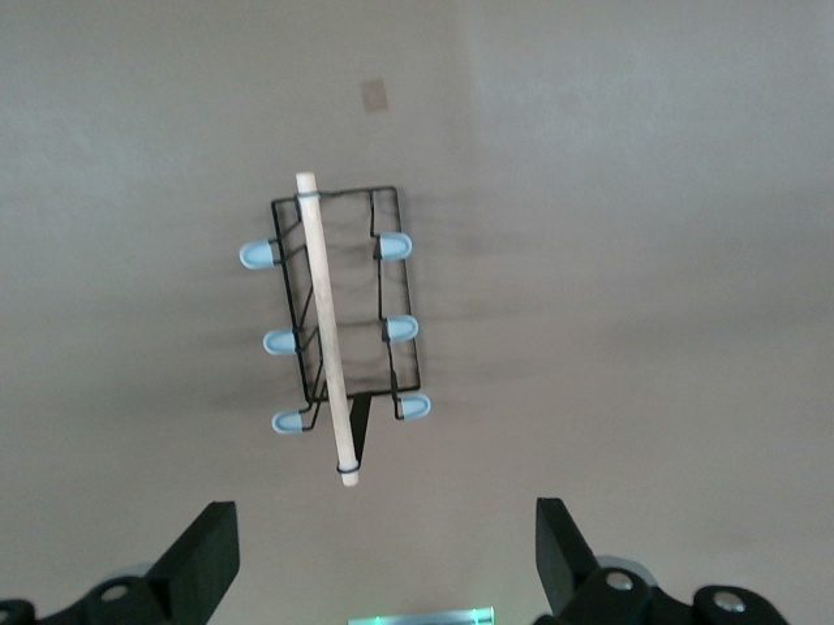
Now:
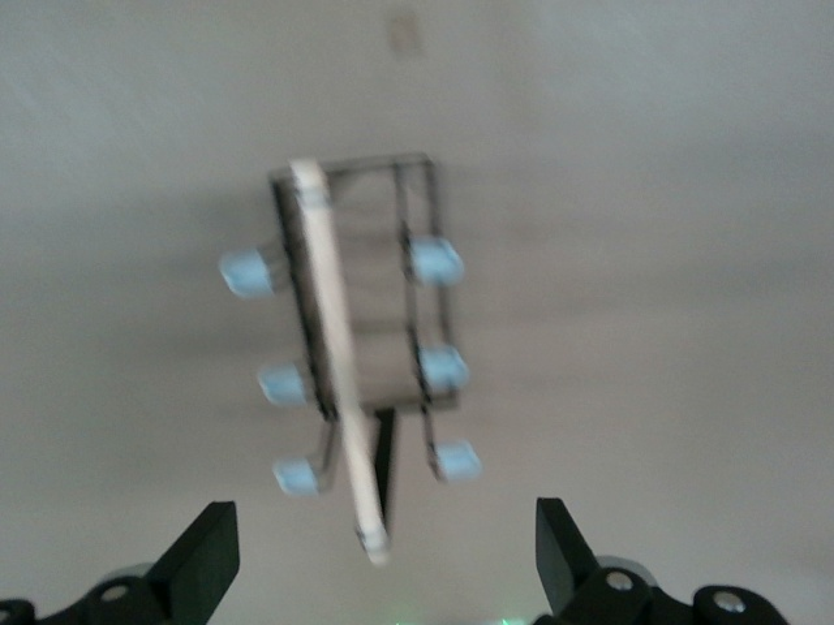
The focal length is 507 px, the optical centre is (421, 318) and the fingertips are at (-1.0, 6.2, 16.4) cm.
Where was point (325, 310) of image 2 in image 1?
[317, 281]
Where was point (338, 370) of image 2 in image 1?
[325, 328]
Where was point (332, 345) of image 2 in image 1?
[322, 307]
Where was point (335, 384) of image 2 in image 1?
[322, 341]
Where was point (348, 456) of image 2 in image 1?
[331, 402]
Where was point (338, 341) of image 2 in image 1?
[325, 306]
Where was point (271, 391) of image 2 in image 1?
[269, 343]
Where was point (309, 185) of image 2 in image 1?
[308, 190]
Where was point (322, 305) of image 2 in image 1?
[315, 278]
